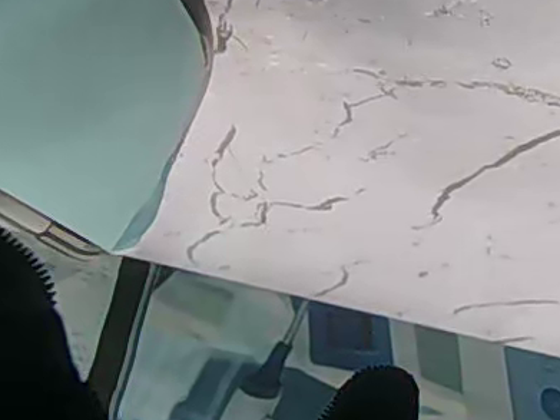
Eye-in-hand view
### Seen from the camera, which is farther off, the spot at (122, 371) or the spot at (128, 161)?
spot at (122, 371)

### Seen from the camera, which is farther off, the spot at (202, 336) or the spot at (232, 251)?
spot at (202, 336)

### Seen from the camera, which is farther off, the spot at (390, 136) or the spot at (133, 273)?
spot at (133, 273)

